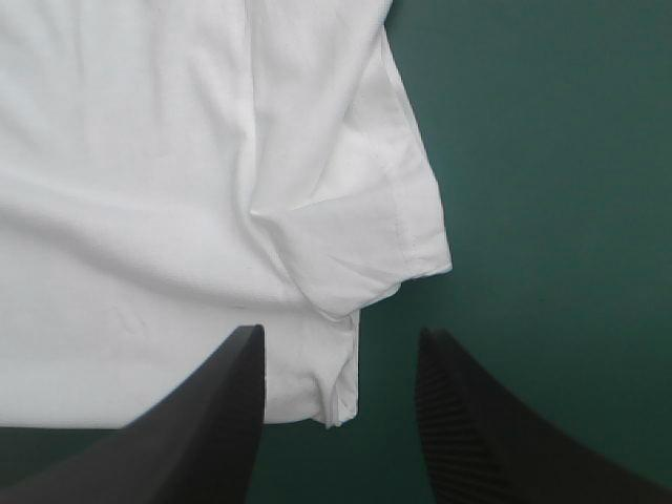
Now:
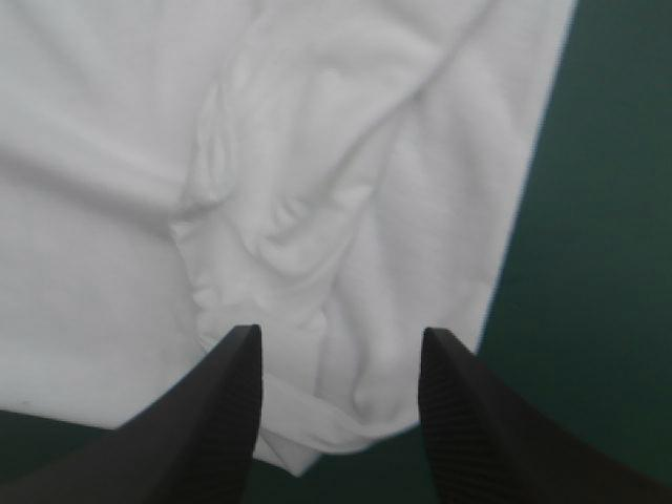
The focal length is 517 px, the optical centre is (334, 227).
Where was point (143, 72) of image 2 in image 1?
[79, 133]
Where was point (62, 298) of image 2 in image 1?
[25, 320]
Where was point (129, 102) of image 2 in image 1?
[70, 156]
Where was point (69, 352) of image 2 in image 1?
[33, 365]
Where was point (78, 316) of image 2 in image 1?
[38, 333]
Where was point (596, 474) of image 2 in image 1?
on the gripper
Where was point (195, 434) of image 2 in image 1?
on the gripper
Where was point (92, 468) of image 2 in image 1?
on the gripper
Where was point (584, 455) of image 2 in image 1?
on the gripper
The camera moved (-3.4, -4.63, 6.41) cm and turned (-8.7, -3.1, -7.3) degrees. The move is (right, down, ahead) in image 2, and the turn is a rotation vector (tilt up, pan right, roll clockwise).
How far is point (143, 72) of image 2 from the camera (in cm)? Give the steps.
Match in image 1: (79, 133)
Lens distortion: small
Without the rotation = (79, 133) rotated by (8.7, 3.1, 7.3) degrees = (122, 21)
Shift in y = 21 - 72 = -51 px
Pixels from centre = 21 - 227 = -206 px
Depth = (focal length * move down - pixels from centre * move ahead) / shift = (517 * (-4.63) - (-206) * 6.41) / (-51) = (-2393.71 - (-1320.46)) / (-51) = -1073.25 / (-51) = 21.0 cm
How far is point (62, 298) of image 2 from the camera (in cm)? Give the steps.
Match in image 1: (25, 320)
Lens distortion: small
Without the rotation = (25, 320) rotated by (8.7, 3.1, 7.3) degrees = (61, 203)
Shift in y = 203 - 298 = -95 px
Pixels from centre = 203 - 227 = -24 px
Depth = (focal length * move down - pixels from centre * move ahead) / shift = (517 * (-4.63) - (-24) * 6.41) / (-95) = (-2393.71 - (-153.84)) / (-95) = -2239.87 / (-95) = 23.6 cm
